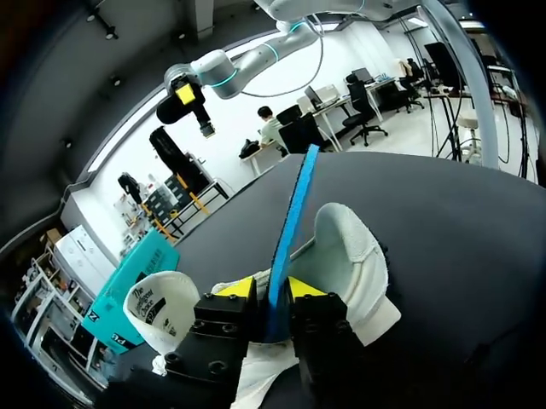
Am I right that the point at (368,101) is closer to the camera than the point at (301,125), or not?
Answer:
no
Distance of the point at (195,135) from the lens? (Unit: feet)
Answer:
The camera is 8.8 feet from the point at (195,135).
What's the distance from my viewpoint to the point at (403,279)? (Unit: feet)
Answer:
It's roughly 0.5 feet from the lens.
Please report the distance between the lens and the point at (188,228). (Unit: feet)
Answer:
It's roughly 10.2 feet from the lens.
